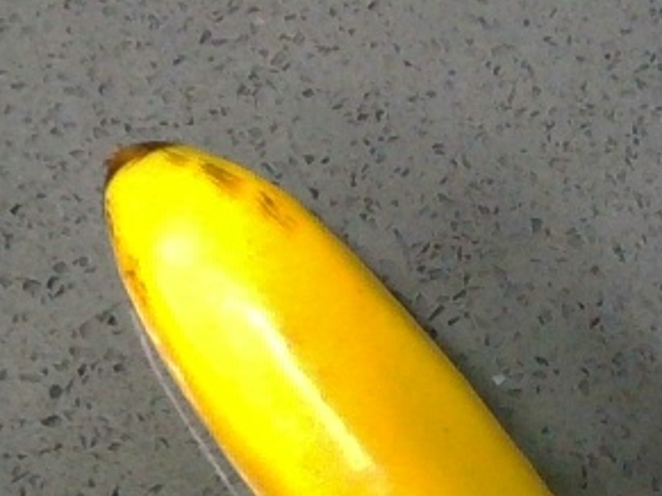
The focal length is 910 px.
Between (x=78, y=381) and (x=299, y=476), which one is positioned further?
(x=78, y=381)

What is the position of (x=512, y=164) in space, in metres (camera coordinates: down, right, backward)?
(-0.017, 0.036, -0.184)

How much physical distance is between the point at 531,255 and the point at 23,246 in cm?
9.6

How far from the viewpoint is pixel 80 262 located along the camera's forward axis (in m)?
0.165

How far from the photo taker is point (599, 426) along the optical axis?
0.171 meters

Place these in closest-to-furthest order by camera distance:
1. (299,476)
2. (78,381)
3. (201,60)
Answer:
(299,476)
(78,381)
(201,60)

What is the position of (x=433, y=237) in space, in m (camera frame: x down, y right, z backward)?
(-0.002, 0.019, -0.176)

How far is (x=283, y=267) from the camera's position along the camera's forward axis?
13.1 centimetres

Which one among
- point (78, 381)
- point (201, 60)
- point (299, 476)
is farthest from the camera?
point (201, 60)

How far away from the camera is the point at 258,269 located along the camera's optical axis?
0.131 metres

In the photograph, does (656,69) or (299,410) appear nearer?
(299,410)

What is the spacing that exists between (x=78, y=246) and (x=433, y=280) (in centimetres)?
6.7

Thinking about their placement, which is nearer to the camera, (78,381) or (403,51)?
(78,381)

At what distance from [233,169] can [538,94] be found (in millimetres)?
78

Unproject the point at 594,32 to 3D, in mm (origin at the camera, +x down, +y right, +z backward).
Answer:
(-46, 56, -196)

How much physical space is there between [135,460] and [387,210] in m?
0.066

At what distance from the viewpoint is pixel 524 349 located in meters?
0.173

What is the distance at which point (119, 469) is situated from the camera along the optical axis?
0.510ft

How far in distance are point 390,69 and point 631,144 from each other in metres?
0.051

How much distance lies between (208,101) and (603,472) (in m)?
0.100

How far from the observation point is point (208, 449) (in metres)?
0.158

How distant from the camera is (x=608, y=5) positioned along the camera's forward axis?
19.9 cm

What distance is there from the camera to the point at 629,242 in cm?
18.3
